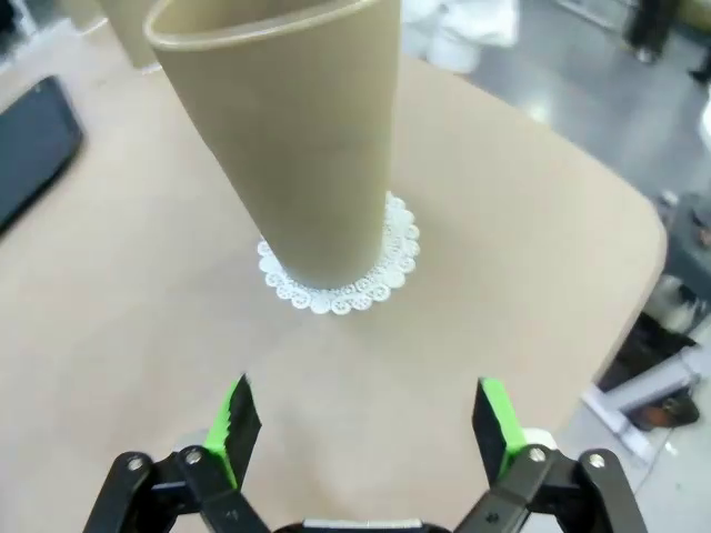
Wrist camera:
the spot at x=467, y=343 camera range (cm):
20.5
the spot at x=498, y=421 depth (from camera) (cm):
10.7
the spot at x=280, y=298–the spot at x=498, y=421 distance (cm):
15.0
